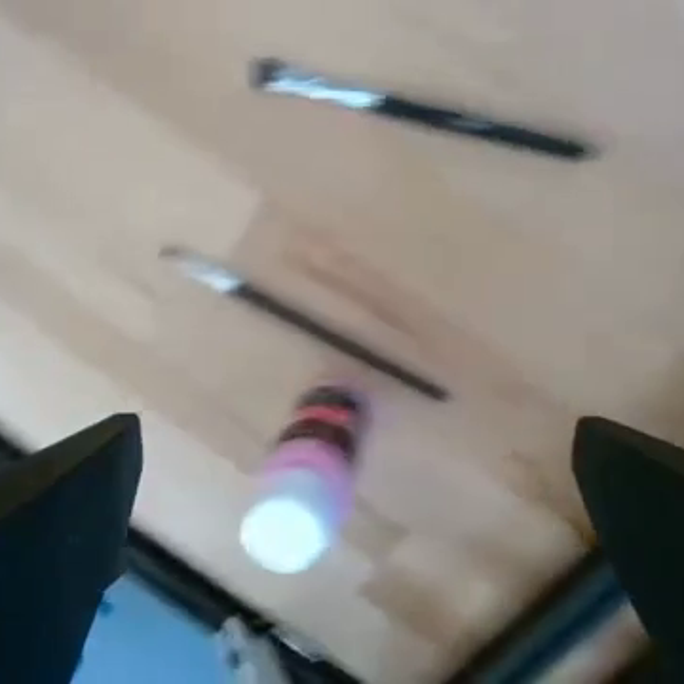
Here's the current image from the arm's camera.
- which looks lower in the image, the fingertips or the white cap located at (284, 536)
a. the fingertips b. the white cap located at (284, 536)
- b
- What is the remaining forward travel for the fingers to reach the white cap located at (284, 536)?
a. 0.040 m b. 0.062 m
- b
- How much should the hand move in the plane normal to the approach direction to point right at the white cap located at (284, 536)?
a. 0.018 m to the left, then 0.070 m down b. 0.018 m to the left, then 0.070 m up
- a
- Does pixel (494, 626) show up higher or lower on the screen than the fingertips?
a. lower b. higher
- a
